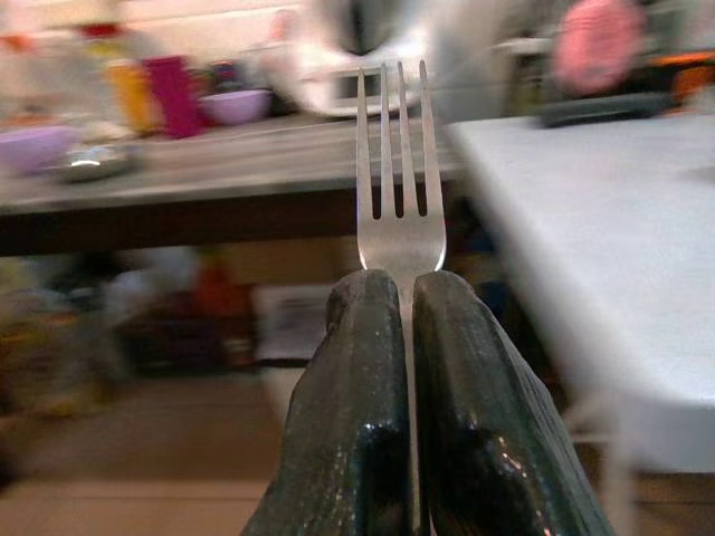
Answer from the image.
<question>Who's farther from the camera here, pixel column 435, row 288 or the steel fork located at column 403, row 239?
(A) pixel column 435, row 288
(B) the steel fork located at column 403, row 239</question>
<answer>(B)</answer>
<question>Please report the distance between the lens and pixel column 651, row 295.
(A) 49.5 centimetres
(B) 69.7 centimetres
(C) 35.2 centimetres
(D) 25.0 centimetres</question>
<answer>(D)</answer>
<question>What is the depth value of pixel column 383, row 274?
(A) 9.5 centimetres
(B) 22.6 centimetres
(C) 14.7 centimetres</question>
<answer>(A)</answer>
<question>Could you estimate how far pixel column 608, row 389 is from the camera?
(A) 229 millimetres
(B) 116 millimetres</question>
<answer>(A)</answer>
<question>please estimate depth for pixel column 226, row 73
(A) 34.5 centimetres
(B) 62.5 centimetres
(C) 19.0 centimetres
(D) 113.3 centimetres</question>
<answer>(D)</answer>
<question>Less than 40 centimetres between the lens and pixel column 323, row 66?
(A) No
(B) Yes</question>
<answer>(A)</answer>
